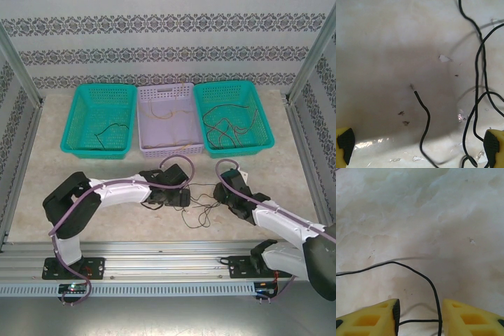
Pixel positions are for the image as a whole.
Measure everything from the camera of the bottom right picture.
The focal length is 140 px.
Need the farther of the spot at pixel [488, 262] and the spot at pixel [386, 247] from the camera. spot at pixel [386, 247]
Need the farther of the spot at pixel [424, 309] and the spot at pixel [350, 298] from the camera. spot at pixel [350, 298]
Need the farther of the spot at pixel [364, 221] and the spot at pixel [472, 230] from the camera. spot at pixel [364, 221]
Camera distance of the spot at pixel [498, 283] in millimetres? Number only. 109
